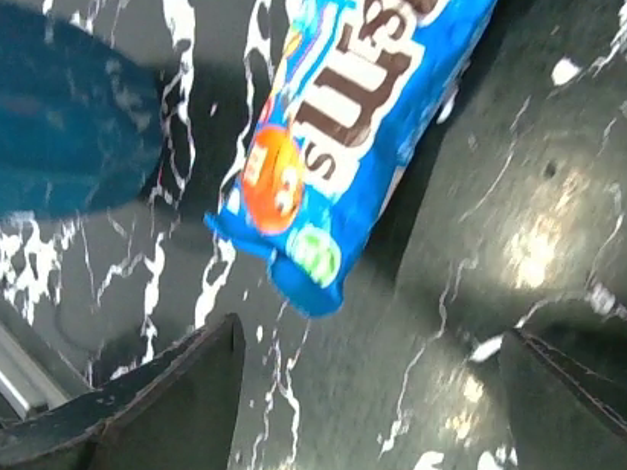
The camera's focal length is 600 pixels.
**Question:** Work out how far point [6, 284] is from the camera's viewpoint. [inches] No need to be exact.
**Answer:** That's 14 inches.

**Question:** Work out which of the dark blue mug at pixel [0, 121] and point [409, 46] is closer to the camera.
**Answer:** It looks like point [409, 46] is nearer.

**Question:** How far does point [307, 321] lie from the point of view of this shot (inches)? No need to be exact.
**Answer:** 8 inches.

**Question:** Kindly provide the distance between point [438, 357] and the dark blue mug at pixel [0, 121]. [inches] No need to be exact.
**Answer:** Approximately 6 inches.

**Question:** Going by depth from the camera, is point [415, 305] the nearer one relative to point [228, 453]?
**Answer:** no

